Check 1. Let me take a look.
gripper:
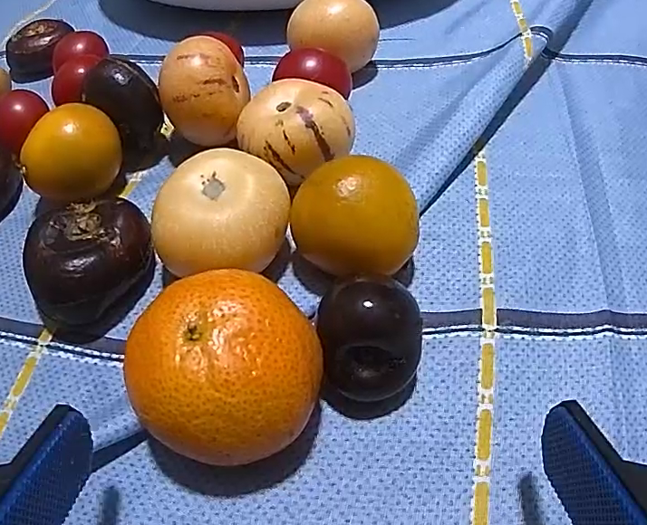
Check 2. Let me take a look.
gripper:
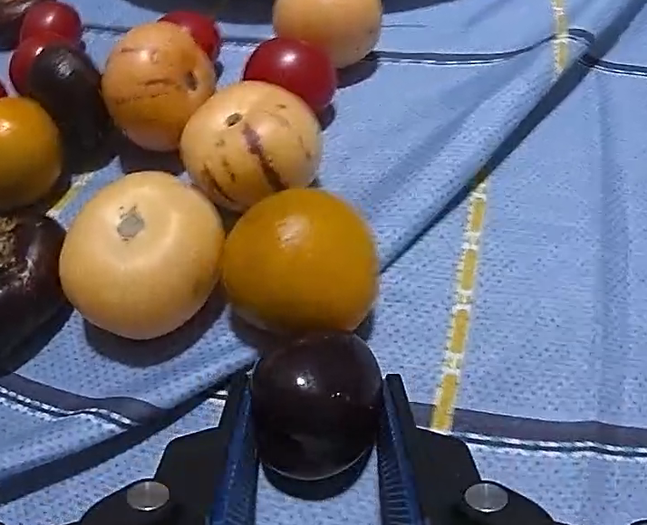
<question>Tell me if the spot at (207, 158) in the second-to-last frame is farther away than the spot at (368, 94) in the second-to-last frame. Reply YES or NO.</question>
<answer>NO</answer>
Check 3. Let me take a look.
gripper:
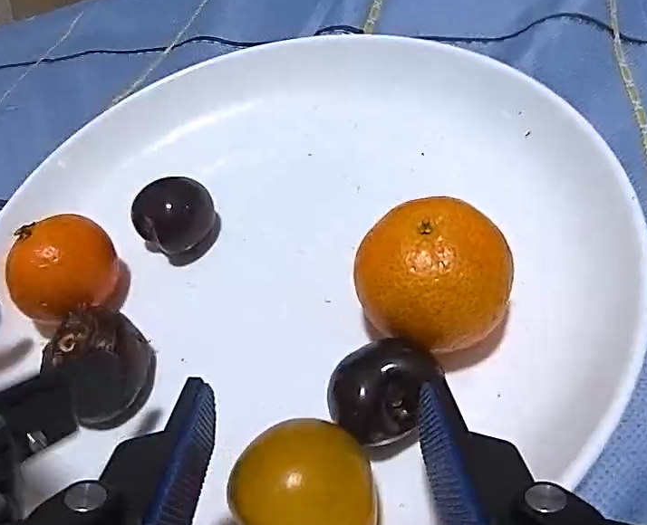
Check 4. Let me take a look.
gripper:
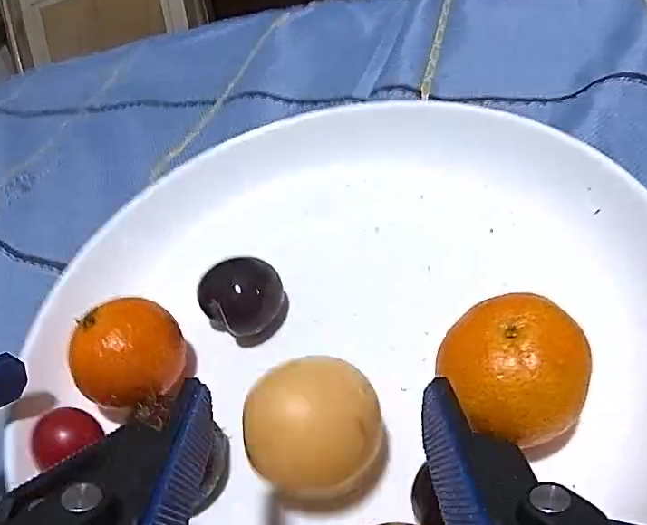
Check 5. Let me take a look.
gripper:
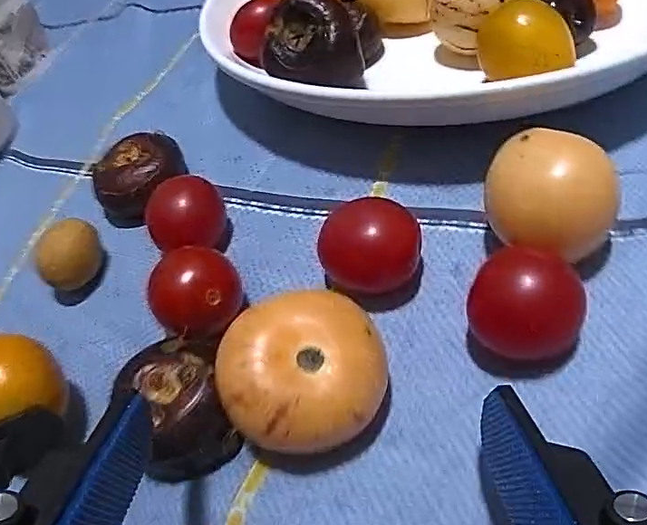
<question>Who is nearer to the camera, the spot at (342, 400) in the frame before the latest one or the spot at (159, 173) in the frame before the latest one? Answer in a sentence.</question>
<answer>Of the two, the spot at (342, 400) in the frame before the latest one and the spot at (159, 173) in the frame before the latest one, the one nearest the camera is the spot at (342, 400) in the frame before the latest one.</answer>
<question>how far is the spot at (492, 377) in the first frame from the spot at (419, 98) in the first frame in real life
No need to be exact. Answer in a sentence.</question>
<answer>The vector from the spot at (419, 98) in the first frame to the spot at (492, 377) in the first frame has a length of 5 inches.</answer>
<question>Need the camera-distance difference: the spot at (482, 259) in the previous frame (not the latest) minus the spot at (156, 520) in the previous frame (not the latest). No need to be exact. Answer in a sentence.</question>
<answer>The spot at (482, 259) in the previous frame (not the latest) sits deeper in the scene than the spot at (156, 520) in the previous frame (not the latest), by 6 inches.</answer>
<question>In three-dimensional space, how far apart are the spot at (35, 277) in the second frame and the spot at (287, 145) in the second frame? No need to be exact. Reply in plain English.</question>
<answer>Straight-line distance, the spot at (35, 277) in the second frame to the spot at (287, 145) in the second frame: 3 inches.</answer>
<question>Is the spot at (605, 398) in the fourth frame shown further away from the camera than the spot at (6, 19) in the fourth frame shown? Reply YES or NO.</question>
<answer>NO</answer>
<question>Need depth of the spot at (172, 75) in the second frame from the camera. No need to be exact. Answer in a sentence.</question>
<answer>The estimated depth of the spot at (172, 75) in the second frame from the camera is 6 inches.</answer>
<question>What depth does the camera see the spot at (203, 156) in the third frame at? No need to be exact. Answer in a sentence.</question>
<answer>The spot at (203, 156) in the third frame appears at a camera distance of 10 inches.</answer>
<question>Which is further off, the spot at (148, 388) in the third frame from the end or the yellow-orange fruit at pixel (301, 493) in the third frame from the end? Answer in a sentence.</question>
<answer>Between the spot at (148, 388) in the third frame from the end and the yellow-orange fruit at pixel (301, 493) in the third frame from the end, the object deeper in the scene is the spot at (148, 388) in the third frame from the end.</answer>
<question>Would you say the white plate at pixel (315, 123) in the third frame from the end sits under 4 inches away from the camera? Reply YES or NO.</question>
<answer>NO</answer>
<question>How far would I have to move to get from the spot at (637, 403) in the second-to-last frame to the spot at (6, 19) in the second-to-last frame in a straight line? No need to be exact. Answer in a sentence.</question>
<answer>The spot at (6, 19) in the second-to-last frame lies at a distance from the spot at (637, 403) in the second-to-last frame of about 66 inches.</answer>
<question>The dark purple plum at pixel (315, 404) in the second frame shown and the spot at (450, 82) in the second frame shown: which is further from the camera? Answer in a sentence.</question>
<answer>Seen from the camera, of the dark purple plum at pixel (315, 404) in the second frame shown and the spot at (450, 82) in the second frame shown the further one is the spot at (450, 82) in the second frame shown.</answer>
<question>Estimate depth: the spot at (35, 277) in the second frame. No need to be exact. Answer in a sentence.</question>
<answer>The depth of the spot at (35, 277) in the second frame is 5 inches.</answer>
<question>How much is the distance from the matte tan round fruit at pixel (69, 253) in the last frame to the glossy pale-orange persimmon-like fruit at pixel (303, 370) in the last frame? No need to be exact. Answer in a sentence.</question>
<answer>The matte tan round fruit at pixel (69, 253) in the last frame and the glossy pale-orange persimmon-like fruit at pixel (303, 370) in the last frame sit about 5 inches from each other.</answer>
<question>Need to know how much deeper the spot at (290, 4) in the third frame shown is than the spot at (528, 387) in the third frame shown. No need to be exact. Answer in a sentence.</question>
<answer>The additional distance from the camera to the spot at (290, 4) in the third frame shown, beyond the spot at (528, 387) in the third frame shown, is 9 inches.</answer>
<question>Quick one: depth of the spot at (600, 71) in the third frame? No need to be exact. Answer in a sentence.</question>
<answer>The distance between the lens and the spot at (600, 71) in the third frame is 10 inches.</answer>
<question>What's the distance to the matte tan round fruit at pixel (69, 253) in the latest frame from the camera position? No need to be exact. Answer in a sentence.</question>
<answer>The distance between the camera and the matte tan round fruit at pixel (69, 253) in the latest frame comes out to 8 inches.</answer>
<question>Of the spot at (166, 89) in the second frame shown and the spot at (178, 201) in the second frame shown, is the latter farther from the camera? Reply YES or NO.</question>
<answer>NO</answer>
